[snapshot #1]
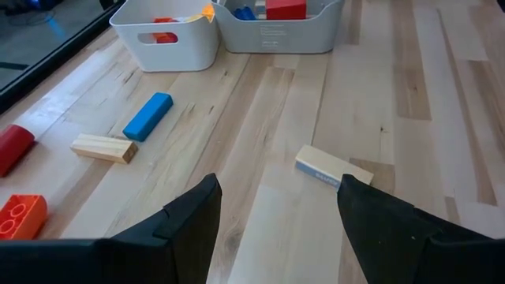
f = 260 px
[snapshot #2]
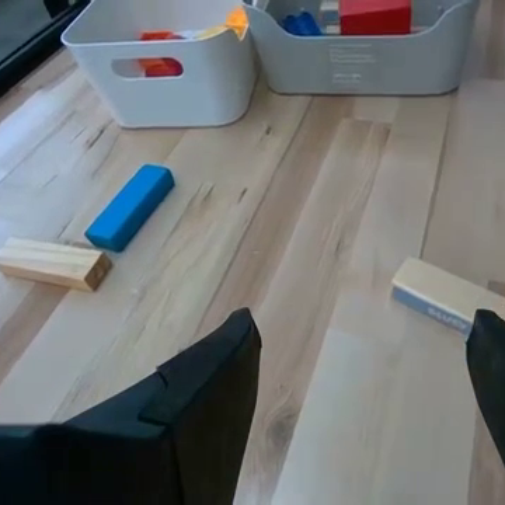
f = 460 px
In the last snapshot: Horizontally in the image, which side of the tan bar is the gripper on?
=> left
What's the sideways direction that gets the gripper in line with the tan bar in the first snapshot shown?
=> right
